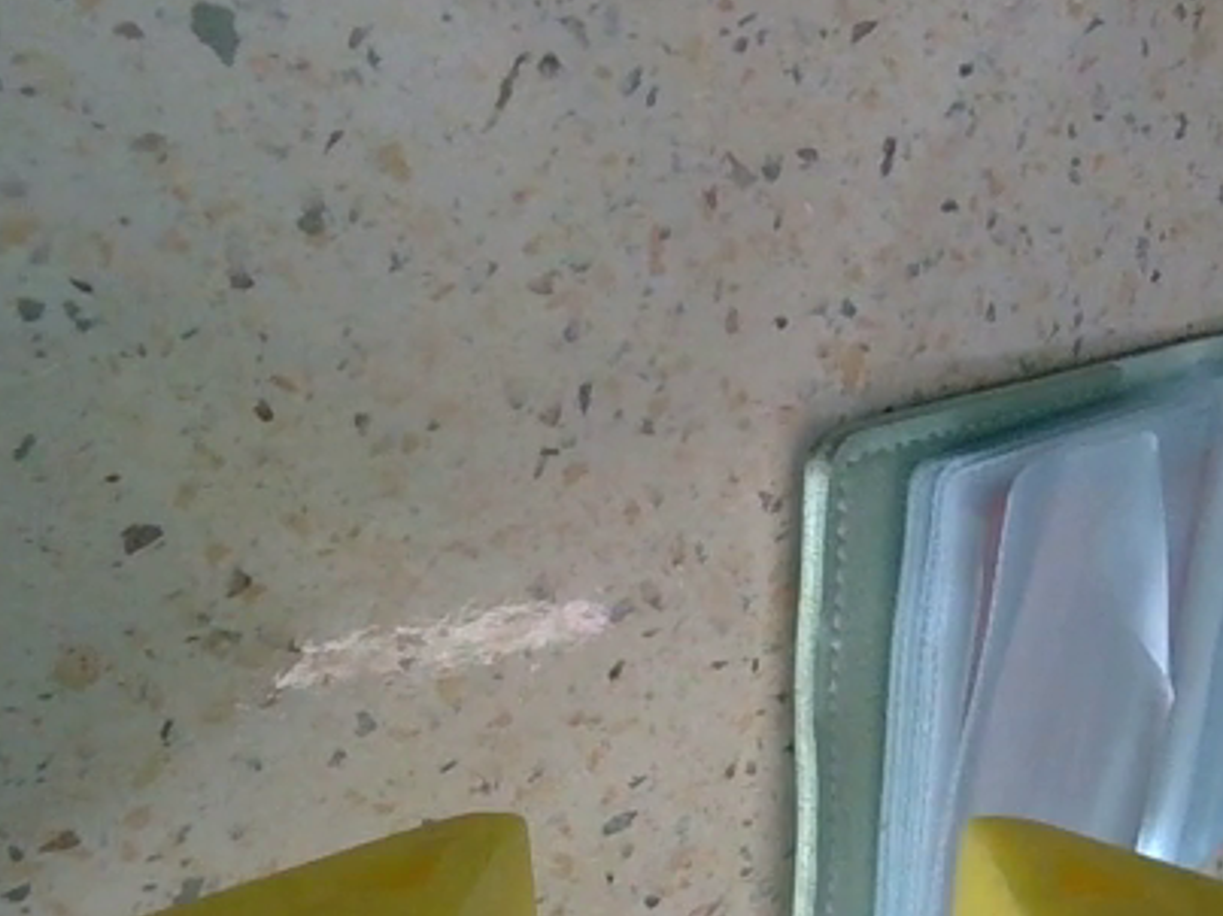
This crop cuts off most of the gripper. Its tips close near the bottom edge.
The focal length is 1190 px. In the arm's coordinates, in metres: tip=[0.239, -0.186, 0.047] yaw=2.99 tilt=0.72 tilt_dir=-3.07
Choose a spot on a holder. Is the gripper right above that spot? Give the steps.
Holder: at (1121, 623)
Spot straight below the gripper: (504, 685)
Gap right in the image: about 0.091 m
Gap up in the image: about -0.017 m (as if seen from straight overhead; perspective puts the point's pixel above the landing spot)
Image right, in the arm's axes = (cos(yaw), sin(yaw)) = (cos(2.99), sin(2.99)) = (-0.989, 0.151)
Image up, in the arm's axes = (-sin(yaw), cos(yaw)) = (-0.151, -0.989)
Move = gap right * image right + gap up * image up = 0.091 * (-0.989, 0.151) + (-0.017) * (-0.151, -0.989) = (-0.087, 0.031) m
New position = tip + move = (0.239, -0.186) + (-0.087, 0.031) = (0.152, -0.155) m
Length of the move = sqrt((-0.087)^2 + 0.031^2) = 0.092 m
Lined up (within 0.02 m)? 0.092 >= 0.02, so no
